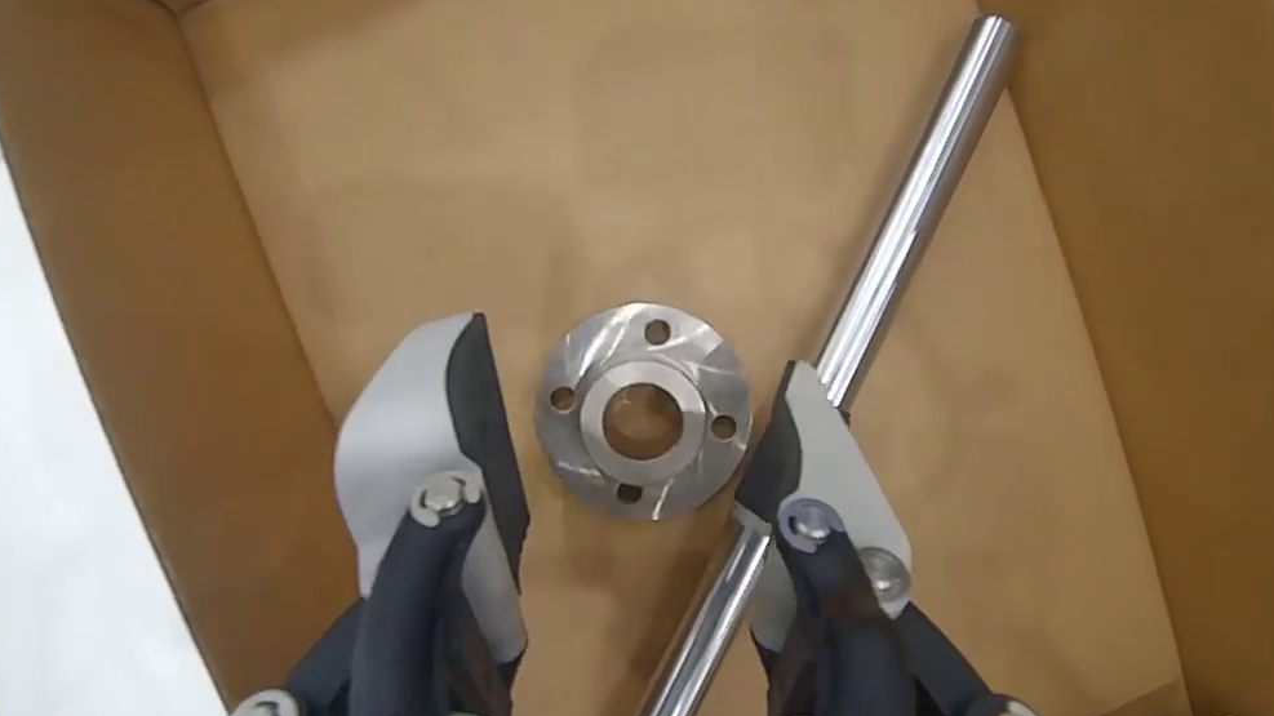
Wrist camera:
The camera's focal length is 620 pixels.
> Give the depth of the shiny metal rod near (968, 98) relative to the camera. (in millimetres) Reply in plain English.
In camera coordinates, the shiny metal rod near (968, 98) has a depth of 150 millimetres.
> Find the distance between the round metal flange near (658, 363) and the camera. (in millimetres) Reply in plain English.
From where the picture was taken, the round metal flange near (658, 363) is about 155 millimetres away.
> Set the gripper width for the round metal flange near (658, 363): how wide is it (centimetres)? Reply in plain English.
In reality, the round metal flange near (658, 363) is 5.5 centimetres wide.
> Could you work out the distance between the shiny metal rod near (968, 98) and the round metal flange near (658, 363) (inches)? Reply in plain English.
The shiny metal rod near (968, 98) and the round metal flange near (658, 363) sit about 4.0 inches from each other.
